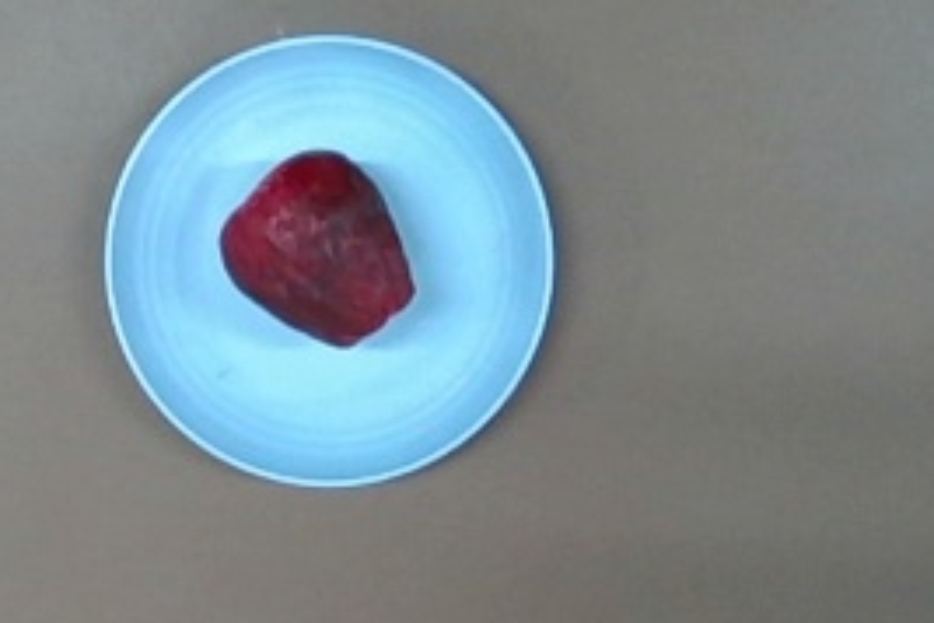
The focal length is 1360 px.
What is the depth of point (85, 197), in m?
0.625
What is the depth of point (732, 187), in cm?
60.5
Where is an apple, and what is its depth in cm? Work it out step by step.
Pixel: (323, 246)
Edges: (257, 187), (390, 320)
Apparent size = √((390 − 257)² + (320 − 187)²) = 188 px
Real size ≈ 7.8 cm
Depth = focal length × real size / apparent size = 1360 × 7.8 / 188 = 56.4 cm
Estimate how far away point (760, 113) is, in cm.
59.9
